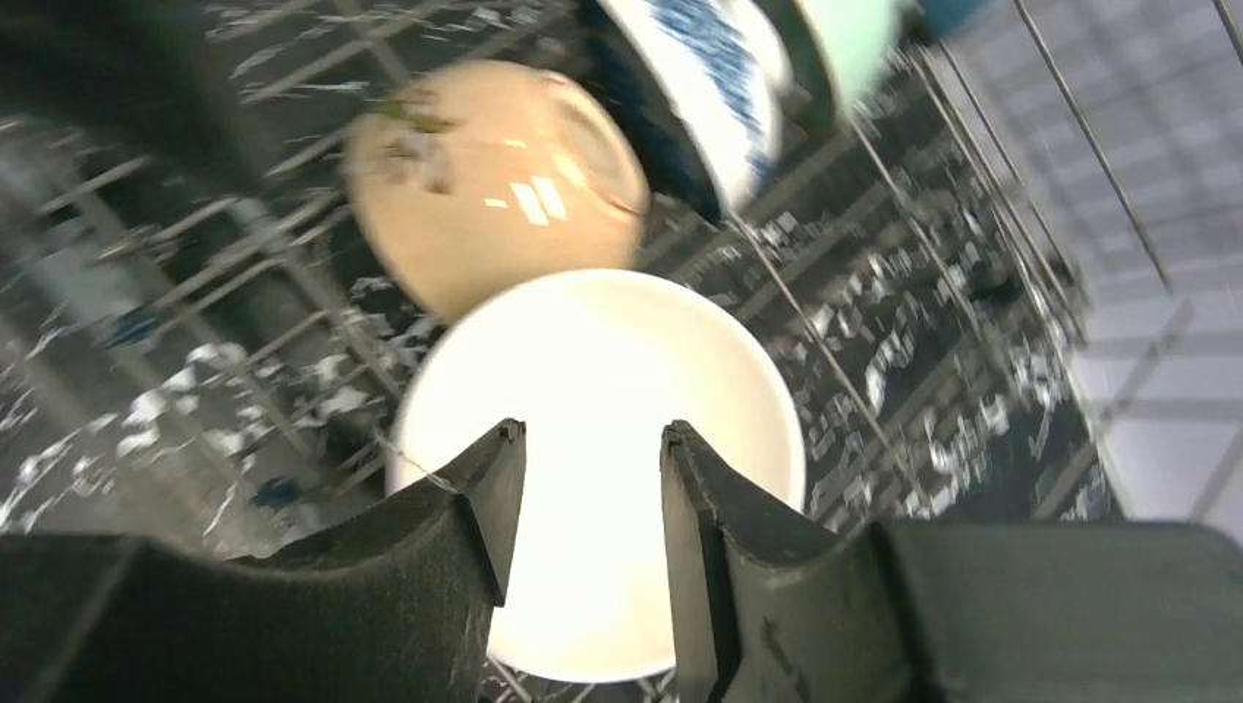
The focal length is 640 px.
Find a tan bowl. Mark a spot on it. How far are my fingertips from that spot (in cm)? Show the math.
Where the fingertips would meet: pixel (589, 433), depth ≈ 14.9 cm
Tan bowl: pixel (499, 183), depth ≈ 20.0 cm
Ahead = object depth - fingertip depth = 20.0 - 14.9 = 5.1 cm
Right of the fingertips ≈ -3.1 cm
Down from the fingertips ≈ -7.2 cm
Straight-line distance = √(ahead² + right² + down²) = √(5.1² + (-3.1)² + (-7.2)²) = 9.4 cm
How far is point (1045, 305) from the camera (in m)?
0.500
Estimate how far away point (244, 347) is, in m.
0.288
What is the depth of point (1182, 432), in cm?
48.6
